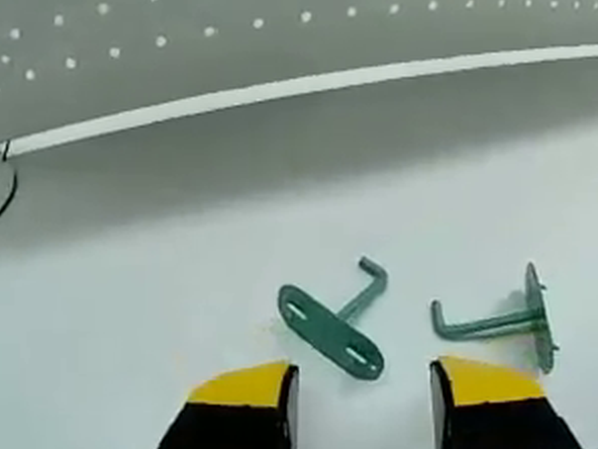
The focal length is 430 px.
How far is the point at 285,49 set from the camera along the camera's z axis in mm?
219

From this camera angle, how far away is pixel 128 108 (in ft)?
0.730

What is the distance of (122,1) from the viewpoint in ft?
0.568

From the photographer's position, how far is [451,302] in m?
0.160

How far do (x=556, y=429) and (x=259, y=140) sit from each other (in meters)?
0.191

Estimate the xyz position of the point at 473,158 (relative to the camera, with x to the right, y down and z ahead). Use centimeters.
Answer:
(9.0, -3.3, 20.6)

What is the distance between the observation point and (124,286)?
17.1cm

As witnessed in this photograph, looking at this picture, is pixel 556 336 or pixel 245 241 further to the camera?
pixel 245 241

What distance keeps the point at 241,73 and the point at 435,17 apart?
119mm

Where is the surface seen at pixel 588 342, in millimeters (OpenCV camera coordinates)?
(115, 53, 141)

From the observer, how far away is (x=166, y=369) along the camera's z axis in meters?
0.149

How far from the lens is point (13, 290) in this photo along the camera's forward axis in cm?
16.8

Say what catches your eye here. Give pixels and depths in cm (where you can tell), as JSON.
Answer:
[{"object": "thin black cable", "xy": [1, 215]}, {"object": "white table", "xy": [65, 358], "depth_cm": 15.0}]

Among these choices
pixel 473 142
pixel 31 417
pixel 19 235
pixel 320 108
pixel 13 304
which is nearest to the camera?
pixel 31 417

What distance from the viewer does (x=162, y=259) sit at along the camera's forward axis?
178mm

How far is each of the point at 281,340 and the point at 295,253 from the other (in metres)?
0.039

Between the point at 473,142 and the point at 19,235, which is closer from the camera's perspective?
the point at 19,235

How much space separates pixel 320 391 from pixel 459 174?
124 mm
